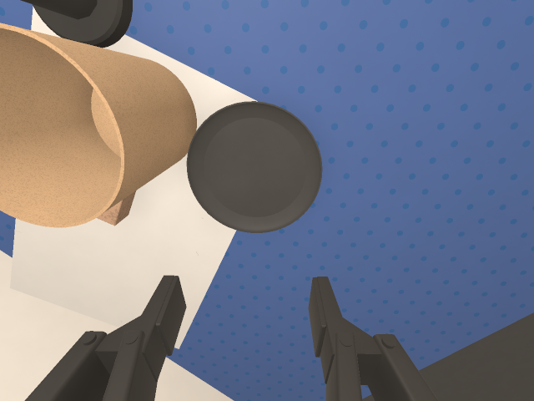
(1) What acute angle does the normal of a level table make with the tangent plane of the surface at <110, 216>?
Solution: 90 deg.
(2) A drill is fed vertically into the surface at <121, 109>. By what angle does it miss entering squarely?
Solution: 90 deg.
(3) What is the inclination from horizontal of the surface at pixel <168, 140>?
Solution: 90 deg.
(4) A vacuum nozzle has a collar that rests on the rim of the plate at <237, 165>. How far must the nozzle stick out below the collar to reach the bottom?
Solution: 0.4 inches.
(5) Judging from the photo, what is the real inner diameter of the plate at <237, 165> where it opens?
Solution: 6.0 inches.
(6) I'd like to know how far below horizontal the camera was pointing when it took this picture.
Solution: 67 deg.
